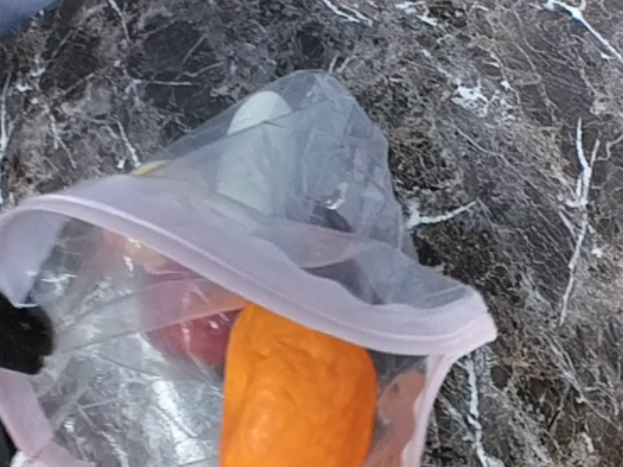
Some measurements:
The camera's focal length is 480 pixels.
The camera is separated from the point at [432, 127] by 35.7 centimeters.
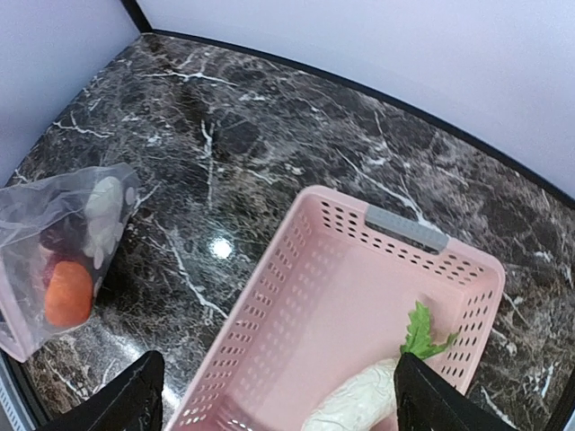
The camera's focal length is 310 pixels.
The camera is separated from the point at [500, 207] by 32.1 centimeters.
